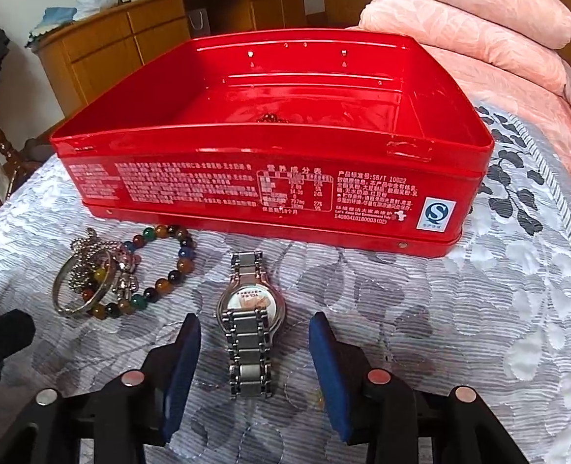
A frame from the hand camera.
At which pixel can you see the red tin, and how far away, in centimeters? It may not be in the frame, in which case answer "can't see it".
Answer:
x=270, y=183, 13.5 cm
